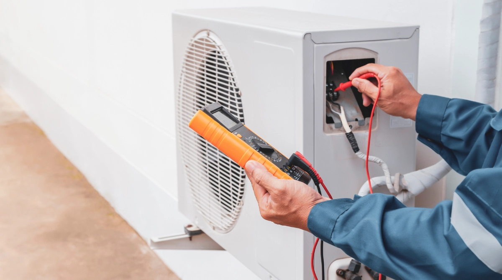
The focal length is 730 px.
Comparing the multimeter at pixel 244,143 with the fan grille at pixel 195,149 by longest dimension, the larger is the fan grille.
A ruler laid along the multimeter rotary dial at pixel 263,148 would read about 5 cm.
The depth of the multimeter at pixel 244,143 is 108 cm.
